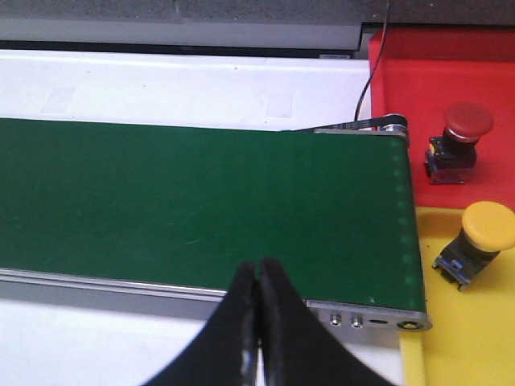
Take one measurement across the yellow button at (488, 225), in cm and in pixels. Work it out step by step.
Real span ≈ 3.7 cm
Edge pixels: (488, 201), (488, 251)
Apparent span = 251 - 201 = 50 px
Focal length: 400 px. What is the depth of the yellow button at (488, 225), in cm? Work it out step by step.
Distance from the camera = focal length · real span / apparent span = 400 · 3.7 / 50 = 29.6 cm
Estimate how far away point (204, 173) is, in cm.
33.0
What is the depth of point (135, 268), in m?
0.285
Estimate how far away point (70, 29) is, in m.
0.543
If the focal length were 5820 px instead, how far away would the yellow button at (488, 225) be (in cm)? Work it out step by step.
Distance from the camera = focal length · real span / apparent span = 5820 · 3.7 / 50 = 430.7 cm
